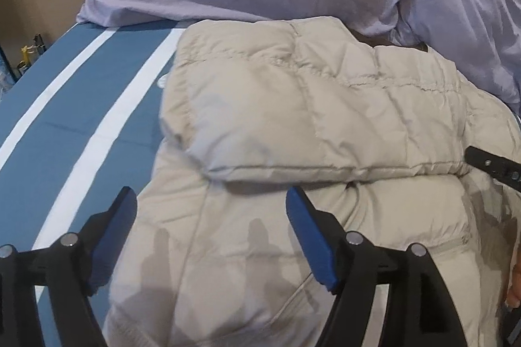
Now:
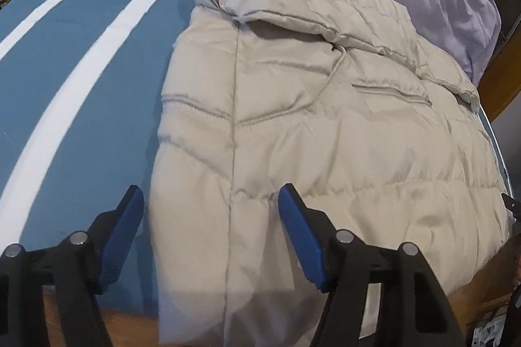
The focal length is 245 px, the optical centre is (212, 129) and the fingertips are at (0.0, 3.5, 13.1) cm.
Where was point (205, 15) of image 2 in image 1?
[170, 159]
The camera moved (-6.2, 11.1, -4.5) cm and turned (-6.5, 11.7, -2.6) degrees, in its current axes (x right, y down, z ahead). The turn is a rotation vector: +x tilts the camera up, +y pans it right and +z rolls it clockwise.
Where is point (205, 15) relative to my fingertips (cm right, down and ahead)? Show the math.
Same point in image 1: (170, 159)
Lens distortion: too large to triangulate
Depth by eye ≈ 21.6 cm
Right of the camera ≈ -0.6 cm
Down from the camera ≈ -10.9 cm
Offset = (right, down, depth) - fingertips = (-0.6, -10.9, 21.6) - (0.0, 3.5, 13.1) = (-0.6, -14.4, 8.5) cm
Would closing now pinch that exact spot? no
